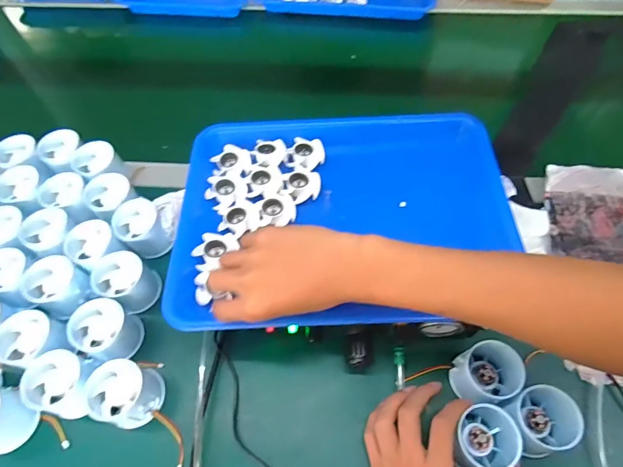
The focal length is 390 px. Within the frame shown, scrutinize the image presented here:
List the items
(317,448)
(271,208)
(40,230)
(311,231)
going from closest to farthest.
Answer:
1. (311,231)
2. (317,448)
3. (271,208)
4. (40,230)

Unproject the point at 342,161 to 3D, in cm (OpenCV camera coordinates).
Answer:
(3.7, -8.4, 45.5)

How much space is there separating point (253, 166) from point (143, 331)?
218 millimetres

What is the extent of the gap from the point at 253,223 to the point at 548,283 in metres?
0.268

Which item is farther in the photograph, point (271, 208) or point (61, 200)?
point (61, 200)

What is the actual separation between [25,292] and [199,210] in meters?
0.196

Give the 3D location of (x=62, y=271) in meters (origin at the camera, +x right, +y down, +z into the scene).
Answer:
(-0.276, 0.042, 0.439)

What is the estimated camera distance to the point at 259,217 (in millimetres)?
405

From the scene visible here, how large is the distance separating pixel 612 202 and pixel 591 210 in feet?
0.137

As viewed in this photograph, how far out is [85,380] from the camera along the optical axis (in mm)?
360

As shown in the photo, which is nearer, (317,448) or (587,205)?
(317,448)

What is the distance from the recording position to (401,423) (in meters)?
0.327

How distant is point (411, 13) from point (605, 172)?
45.2cm

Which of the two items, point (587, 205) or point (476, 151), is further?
point (587, 205)

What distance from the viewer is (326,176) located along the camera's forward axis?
1.468 feet

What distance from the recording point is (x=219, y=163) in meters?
0.451

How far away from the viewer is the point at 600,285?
21.9 centimetres

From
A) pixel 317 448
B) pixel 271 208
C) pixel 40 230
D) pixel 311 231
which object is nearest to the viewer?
pixel 311 231

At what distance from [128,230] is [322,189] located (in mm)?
229

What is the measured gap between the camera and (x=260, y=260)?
0.958 feet

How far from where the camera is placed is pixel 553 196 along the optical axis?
0.474 m

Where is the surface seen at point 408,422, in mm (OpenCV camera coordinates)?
(83, 162, 326)

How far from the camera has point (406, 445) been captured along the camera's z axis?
1.043ft
